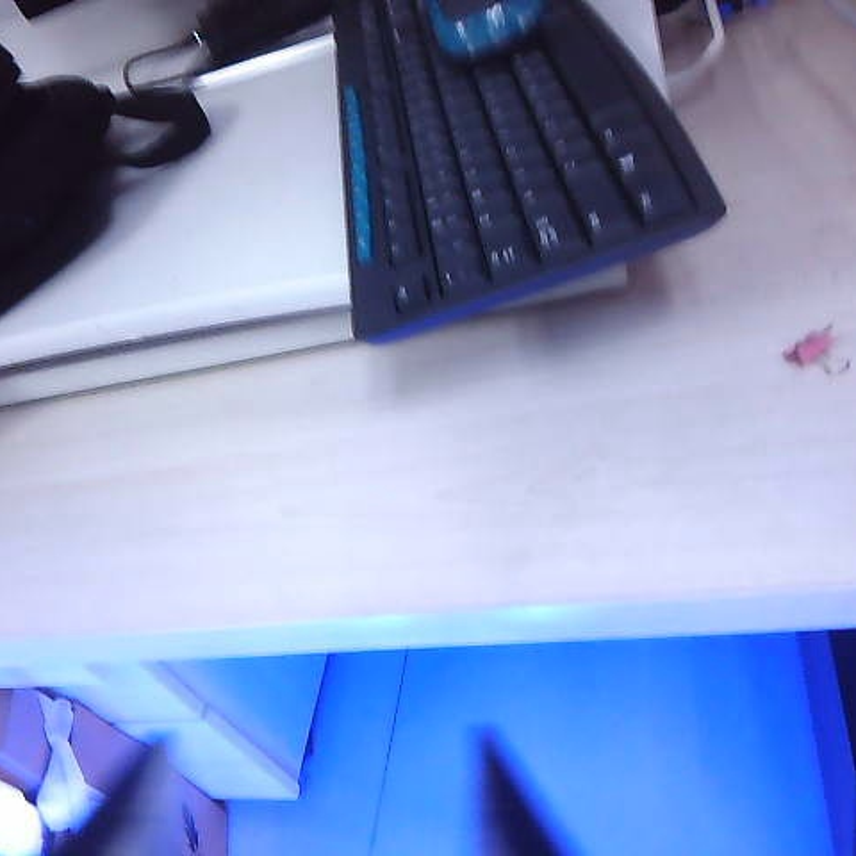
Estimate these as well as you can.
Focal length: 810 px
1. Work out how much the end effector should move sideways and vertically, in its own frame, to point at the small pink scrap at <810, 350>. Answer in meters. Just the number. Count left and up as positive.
(-0.164, -0.061)
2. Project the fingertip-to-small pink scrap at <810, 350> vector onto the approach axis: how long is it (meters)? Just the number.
0.232
